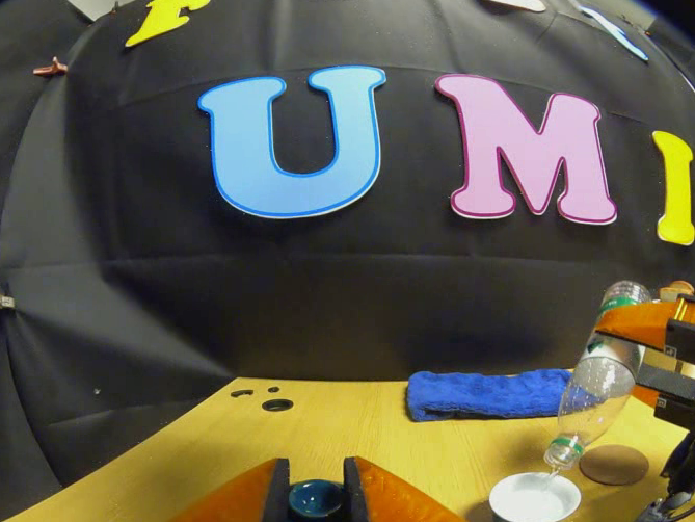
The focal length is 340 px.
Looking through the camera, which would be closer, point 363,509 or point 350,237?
point 363,509

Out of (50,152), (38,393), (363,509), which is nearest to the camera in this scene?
(363,509)

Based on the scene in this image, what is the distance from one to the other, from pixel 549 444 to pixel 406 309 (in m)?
0.34

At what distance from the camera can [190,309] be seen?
58.0 centimetres

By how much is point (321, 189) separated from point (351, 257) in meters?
0.13

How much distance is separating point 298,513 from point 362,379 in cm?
55.6

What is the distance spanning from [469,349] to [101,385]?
2.436 ft

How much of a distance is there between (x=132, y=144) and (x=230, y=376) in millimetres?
592

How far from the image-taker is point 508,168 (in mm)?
492

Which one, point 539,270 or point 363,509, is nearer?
point 363,509

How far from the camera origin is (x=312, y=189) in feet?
1.67

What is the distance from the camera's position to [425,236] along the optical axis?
1.727 feet

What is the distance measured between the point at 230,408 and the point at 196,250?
12.73 inches

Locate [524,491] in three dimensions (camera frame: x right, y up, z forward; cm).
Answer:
(16.6, -21.5, 19.2)

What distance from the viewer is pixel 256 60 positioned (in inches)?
19.30

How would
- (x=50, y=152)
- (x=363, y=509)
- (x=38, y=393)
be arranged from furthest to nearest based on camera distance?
1. (x=50, y=152)
2. (x=38, y=393)
3. (x=363, y=509)

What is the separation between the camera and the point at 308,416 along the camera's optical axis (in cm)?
46.8

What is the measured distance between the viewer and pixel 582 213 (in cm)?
48.3

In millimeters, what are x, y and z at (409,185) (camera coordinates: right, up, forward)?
(100, 137, 514)

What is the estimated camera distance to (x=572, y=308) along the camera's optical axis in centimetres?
52.4

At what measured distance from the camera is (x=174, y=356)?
0.60 meters

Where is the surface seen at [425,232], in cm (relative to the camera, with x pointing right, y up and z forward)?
(12.5, 5.4, 52.5)
